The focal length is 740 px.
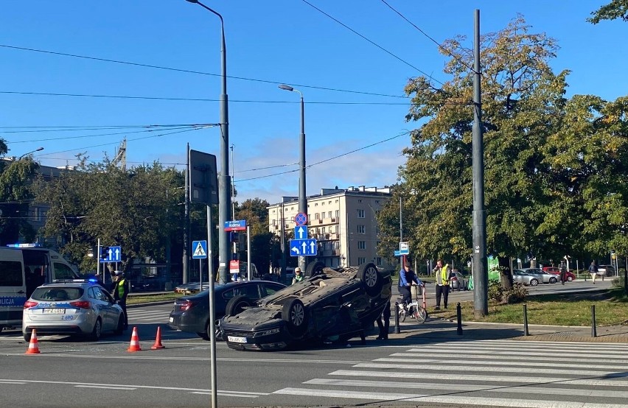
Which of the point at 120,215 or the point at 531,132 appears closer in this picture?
the point at 531,132

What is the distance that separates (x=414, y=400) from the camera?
9.51 m

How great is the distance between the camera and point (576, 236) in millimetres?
27594

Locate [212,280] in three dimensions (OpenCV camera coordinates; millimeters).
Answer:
(-1095, 824, 7980)

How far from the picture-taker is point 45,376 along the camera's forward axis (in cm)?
1232

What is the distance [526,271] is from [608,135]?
35.1m

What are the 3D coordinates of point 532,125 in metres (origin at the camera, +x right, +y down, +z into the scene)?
(8.50, -3.05, 28.73)

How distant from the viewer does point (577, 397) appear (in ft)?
31.0

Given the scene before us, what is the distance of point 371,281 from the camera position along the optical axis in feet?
55.8

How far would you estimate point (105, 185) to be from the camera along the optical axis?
56312 millimetres

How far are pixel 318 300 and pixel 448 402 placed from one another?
6868 millimetres

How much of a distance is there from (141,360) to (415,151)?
21655mm

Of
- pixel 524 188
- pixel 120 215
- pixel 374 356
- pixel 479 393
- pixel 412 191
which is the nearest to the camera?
pixel 479 393

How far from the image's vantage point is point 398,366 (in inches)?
507

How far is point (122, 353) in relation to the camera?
1600 cm

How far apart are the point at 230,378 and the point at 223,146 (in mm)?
12813

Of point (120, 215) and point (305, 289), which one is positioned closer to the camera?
point (305, 289)

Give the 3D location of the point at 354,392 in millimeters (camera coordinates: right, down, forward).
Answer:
(552, 2598, 10148)

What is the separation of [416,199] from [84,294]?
714 inches

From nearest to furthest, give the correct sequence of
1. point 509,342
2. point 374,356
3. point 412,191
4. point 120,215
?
1. point 374,356
2. point 509,342
3. point 412,191
4. point 120,215

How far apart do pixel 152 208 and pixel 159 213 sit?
2.23 ft

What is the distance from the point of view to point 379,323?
18.0 meters

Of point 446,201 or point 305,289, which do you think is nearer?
point 305,289
